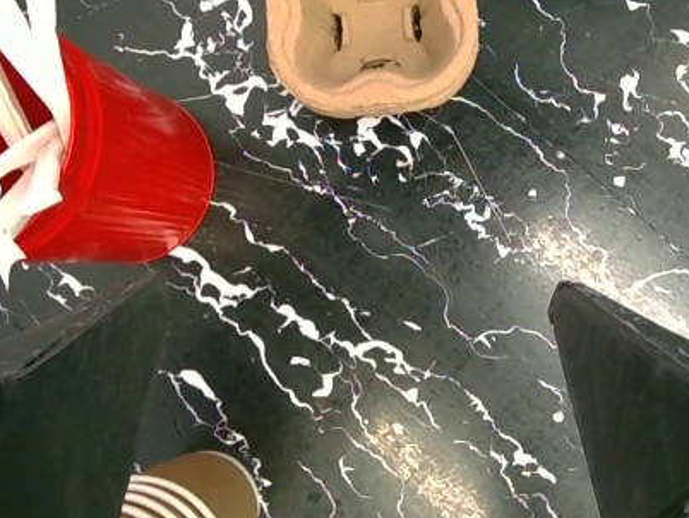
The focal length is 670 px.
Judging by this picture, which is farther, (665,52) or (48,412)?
(665,52)

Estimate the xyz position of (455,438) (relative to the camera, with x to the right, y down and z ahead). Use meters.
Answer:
(0.063, 0.101, 0.386)

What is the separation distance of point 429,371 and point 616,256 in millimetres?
124

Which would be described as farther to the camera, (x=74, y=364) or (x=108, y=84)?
(x=108, y=84)

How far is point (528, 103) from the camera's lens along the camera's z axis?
0.379 metres

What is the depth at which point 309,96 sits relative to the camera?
0.329 metres

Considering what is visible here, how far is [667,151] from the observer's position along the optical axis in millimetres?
366

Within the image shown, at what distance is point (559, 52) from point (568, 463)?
9.21 inches

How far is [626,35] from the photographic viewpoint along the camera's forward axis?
0.369 metres

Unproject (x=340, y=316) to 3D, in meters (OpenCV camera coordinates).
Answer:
(-0.002, 0.033, 0.396)

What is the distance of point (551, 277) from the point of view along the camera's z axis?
0.377 metres

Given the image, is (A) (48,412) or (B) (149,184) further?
(B) (149,184)

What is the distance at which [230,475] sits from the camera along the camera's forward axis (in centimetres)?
37.9

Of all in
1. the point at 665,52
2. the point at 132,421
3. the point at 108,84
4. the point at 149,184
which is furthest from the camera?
the point at 665,52

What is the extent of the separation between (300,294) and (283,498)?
0.119 metres

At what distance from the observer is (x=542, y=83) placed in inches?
14.86

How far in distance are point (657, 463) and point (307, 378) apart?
0.310m

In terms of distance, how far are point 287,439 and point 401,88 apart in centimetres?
21.4

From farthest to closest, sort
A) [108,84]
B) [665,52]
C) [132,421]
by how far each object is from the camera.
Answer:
1. [665,52]
2. [108,84]
3. [132,421]

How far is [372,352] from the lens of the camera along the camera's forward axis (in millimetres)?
393

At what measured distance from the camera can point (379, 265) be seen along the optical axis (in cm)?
39.3

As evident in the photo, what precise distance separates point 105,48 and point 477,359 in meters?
0.300

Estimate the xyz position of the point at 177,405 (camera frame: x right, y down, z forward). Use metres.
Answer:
(-0.100, 0.087, 0.412)
